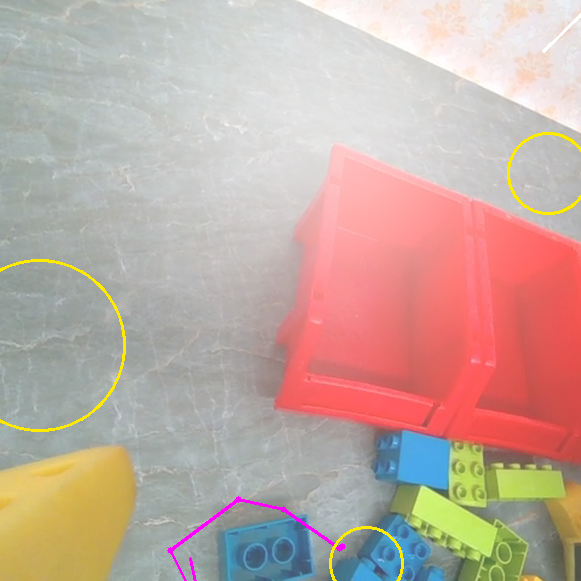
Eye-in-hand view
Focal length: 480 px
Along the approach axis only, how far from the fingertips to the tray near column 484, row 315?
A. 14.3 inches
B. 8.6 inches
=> B
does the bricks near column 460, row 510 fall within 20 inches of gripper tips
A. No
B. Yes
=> B
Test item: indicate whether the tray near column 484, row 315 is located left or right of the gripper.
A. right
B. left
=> A
